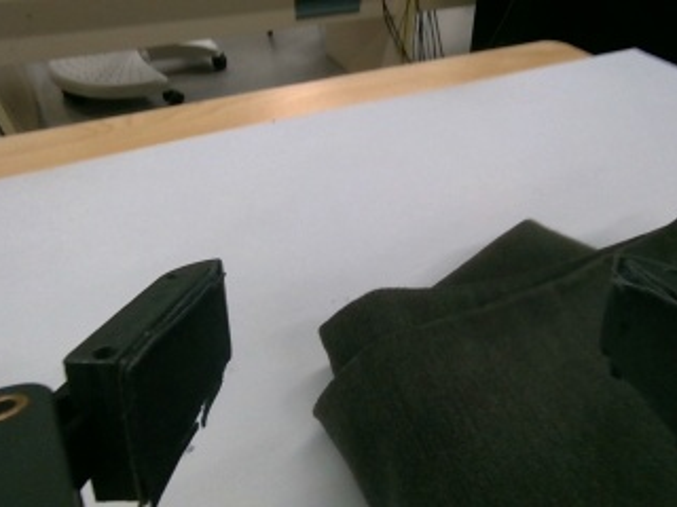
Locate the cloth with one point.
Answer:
[513,412]

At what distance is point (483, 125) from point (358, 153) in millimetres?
103

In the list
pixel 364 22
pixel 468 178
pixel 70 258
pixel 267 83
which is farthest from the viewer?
pixel 267 83

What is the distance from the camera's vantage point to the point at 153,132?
0.364m

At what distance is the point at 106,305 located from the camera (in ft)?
0.701

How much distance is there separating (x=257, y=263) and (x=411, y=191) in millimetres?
104

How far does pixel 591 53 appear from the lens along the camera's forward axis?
1.270 meters

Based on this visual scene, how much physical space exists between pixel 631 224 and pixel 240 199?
227 millimetres

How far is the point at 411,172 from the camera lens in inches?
11.46

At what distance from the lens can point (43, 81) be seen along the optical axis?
1778 mm

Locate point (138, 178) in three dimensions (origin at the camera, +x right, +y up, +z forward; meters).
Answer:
(-0.120, 0.045, 0.286)

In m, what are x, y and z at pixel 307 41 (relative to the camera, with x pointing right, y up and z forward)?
(-0.141, 0.996, 2.159)

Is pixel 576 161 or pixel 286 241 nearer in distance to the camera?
pixel 286 241

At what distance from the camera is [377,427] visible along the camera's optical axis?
0.147 m

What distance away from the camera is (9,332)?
20.3 cm

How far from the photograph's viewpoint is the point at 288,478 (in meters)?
0.157

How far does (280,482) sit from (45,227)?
7.47 inches

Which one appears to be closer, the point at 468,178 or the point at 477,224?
the point at 477,224
